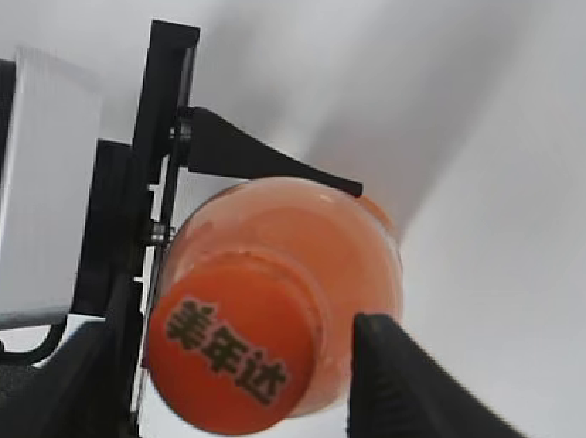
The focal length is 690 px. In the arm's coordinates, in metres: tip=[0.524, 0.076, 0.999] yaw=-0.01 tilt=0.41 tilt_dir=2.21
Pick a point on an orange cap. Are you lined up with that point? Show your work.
Orange cap: at (234, 332)
Spot straight below the gripper: (235, 370)
Offset right in the picture ≈ 0.002 m
Offset up in the picture ≈ 0.009 m
Picture right, in the arm's axes = (cos(yaw), sin(yaw)) = (cos(-0.01), sin(-0.01)) = (1.000, -0.010)
Picture up, in the arm's axes = (-sin(yaw), cos(yaw)) = (0.010, 1.000)
Move = offset right · picture right + offset up · picture up = 0.002 · (1.000, -0.010) + 0.009 · (0.010, 1.000) = (0.002, 0.009) m
Goal = tip + move = (0.524, 0.076) + (0.002, 0.009) = (0.526, 0.085) m
Length of the move = √(0.002² + 0.009²) = 0.009 m
Lined up (within 0.02 m)? 0.009 < 0.02, so yes
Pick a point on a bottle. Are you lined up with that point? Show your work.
Bottle: at (272, 269)
Spot straight below the gripper: (235, 370)
Offset right in the picture ≈ 0.007 m
Offset up in the picture ≈ 0.018 m
Picture right, in the arm's axes = (cos(yaw), sin(yaw)) = (cos(-0.01), sin(-0.01)) = (1.000, -0.010)
Picture up, in the arm's axes = (-sin(yaw), cos(yaw)) = (0.010, 1.000)
Move = offset right · picture right + offset up · picture up = 0.007 · (1.000, -0.010) + 0.018 · (0.010, 1.000) = (0.007, 0.018) m
Goal = tip + move = (0.524, 0.076) + (0.007, 0.018) = (0.531, 0.094) m
Length of the move = √(0.007² + 0.018²) = 0.019 m
Lined up (within 0.02 m)? 0.019 < 0.02, so yes
